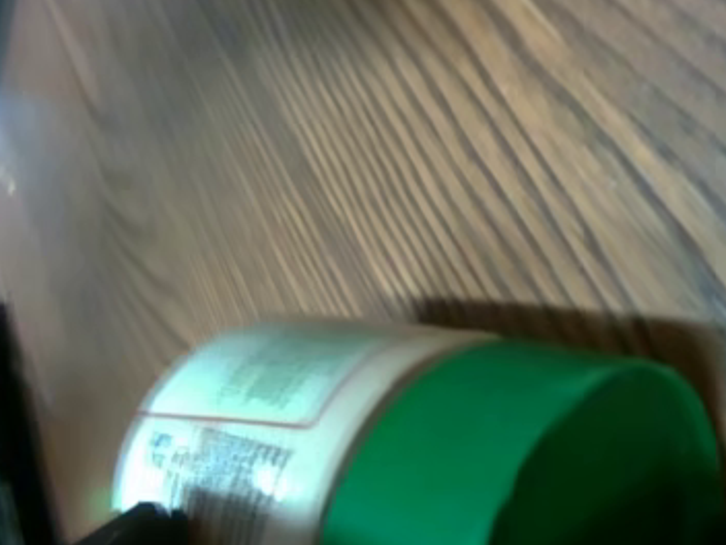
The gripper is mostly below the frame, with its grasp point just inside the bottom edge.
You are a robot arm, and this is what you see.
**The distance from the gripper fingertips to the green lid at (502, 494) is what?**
1.0 in

